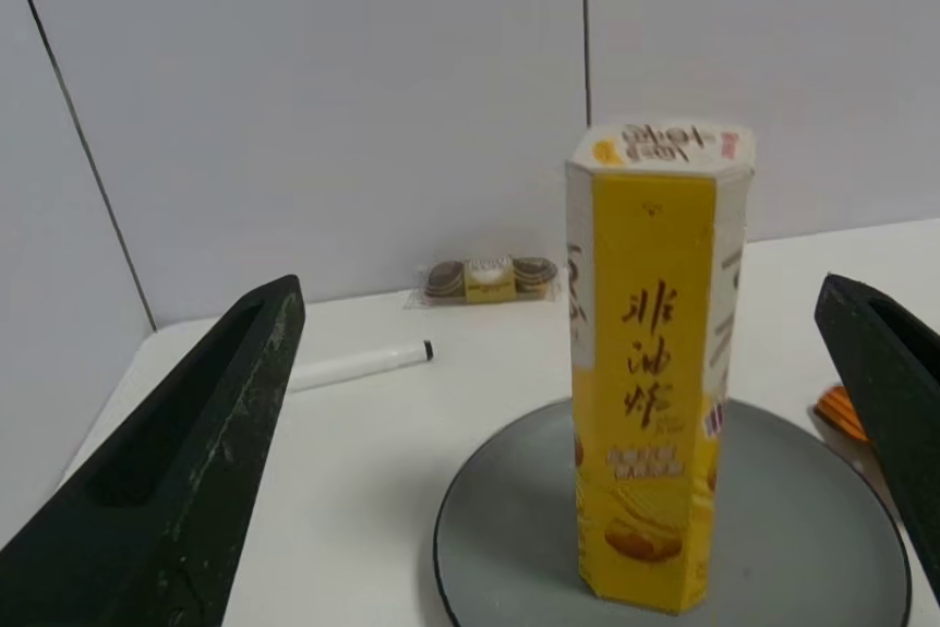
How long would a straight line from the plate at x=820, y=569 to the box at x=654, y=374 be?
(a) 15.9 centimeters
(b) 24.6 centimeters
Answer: a
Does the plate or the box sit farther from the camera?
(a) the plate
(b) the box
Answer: a
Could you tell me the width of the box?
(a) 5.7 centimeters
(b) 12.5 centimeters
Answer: a
